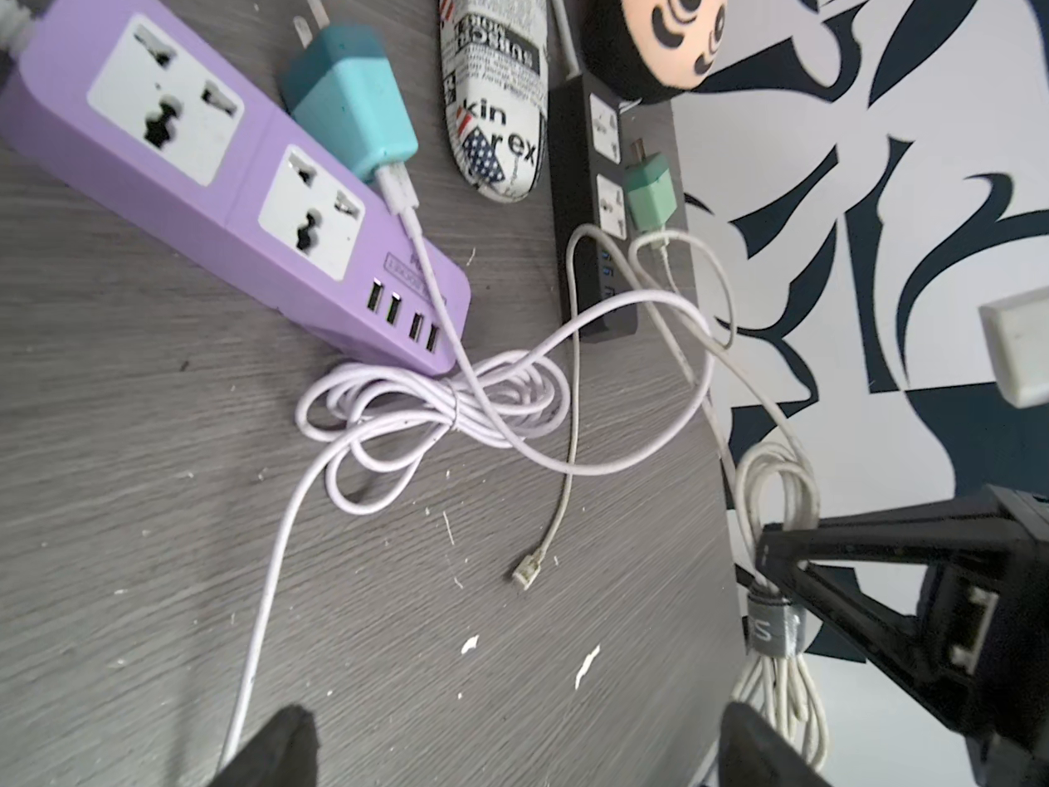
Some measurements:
Input: Ignore everything else; how wide is the purple power strip?
Output: around 55 mm
Input: Hey, which is nearer the camera, the teal charger or the mint adapter?
Output: the teal charger
Input: How far is it from the teal charger near (353, 114) over to the mint adapter near (649, 185)?
Output: around 284 mm
